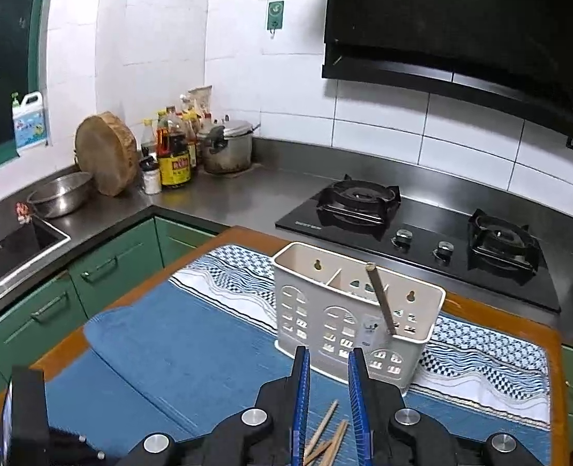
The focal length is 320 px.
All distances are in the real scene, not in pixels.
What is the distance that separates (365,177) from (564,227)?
744 millimetres

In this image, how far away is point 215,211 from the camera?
0.911m

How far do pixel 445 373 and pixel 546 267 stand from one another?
58.9 cm

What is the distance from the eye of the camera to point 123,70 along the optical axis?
0.972 meters

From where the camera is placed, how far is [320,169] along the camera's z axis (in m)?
1.192

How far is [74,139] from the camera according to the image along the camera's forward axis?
43.66 inches

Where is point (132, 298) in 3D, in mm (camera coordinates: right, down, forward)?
(-287, 110, 529)

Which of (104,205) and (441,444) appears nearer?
(441,444)

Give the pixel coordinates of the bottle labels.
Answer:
(178, 164)

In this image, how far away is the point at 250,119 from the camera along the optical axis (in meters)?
1.295

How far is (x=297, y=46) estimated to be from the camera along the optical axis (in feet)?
3.491

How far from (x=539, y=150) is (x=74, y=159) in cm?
175.2

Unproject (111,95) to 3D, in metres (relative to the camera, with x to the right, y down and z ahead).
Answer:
(-0.696, -0.559, 1.036)

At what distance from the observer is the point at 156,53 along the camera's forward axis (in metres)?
1.066

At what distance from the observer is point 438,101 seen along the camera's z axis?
0.898m

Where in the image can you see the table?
(554,339)

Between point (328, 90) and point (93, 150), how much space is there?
0.883m

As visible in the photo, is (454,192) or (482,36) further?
(454,192)

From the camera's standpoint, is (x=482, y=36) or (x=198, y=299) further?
(x=482, y=36)
